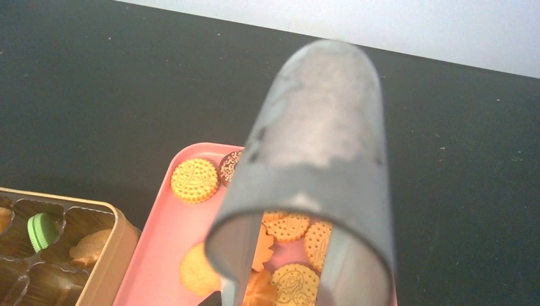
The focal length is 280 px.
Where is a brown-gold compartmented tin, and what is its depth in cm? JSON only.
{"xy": [42, 280], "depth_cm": 19.7}
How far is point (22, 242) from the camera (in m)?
0.21
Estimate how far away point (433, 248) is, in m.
0.25
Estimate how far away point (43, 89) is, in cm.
36.8
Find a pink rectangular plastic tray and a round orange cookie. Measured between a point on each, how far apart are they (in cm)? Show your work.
Pink rectangular plastic tray: at (179, 222), depth ~ 25.9 cm
Round orange cookie: at (193, 180), depth ~ 27.6 cm
Gap in the image plane ~ 4.0 cm
Depth gap = 27.6 - 25.9 = 1.7 cm
Straight-line distance = sqrt(gap in the image plane**2 + depth gap**2) = sqrt(4.0**2 + 1.7**2) = 4.3 cm
